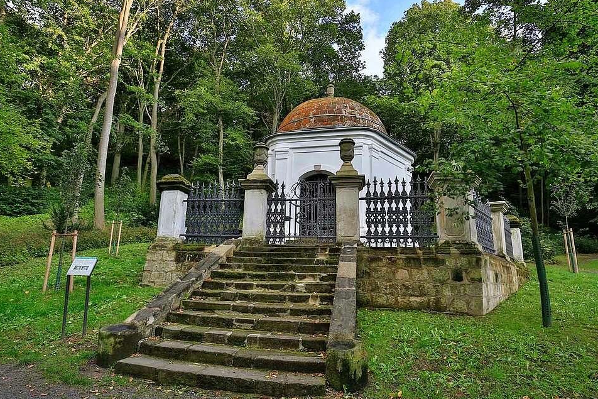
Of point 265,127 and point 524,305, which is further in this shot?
point 265,127

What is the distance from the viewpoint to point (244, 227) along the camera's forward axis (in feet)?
25.7

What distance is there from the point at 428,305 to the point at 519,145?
3.04 m

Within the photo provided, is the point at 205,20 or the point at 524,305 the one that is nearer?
the point at 524,305

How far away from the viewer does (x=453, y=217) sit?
6205mm

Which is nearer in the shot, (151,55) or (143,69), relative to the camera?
(151,55)

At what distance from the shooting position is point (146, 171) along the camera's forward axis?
83.2 feet

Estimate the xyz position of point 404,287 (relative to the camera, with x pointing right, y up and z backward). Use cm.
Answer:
(194, -162, -626)

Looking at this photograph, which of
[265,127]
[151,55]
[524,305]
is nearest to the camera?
[524,305]

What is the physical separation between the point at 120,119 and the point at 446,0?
23890 millimetres

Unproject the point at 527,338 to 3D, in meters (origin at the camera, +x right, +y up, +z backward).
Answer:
(3.13, -1.91, -4.65)

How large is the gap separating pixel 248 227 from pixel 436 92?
4756 millimetres

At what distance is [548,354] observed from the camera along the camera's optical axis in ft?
13.7

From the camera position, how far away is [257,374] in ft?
12.0

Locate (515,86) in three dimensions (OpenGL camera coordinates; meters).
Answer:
(2.80, 1.46, -4.43)

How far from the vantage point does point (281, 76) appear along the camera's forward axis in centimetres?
2401

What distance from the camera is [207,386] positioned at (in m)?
3.57

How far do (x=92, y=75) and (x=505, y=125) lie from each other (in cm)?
2200

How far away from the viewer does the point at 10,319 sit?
5.85 m

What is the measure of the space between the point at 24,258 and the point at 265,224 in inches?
355

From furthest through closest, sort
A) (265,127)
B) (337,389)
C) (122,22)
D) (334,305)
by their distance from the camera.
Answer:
1. (265,127)
2. (122,22)
3. (334,305)
4. (337,389)

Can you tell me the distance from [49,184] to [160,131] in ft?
27.3

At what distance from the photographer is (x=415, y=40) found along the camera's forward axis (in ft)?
17.9
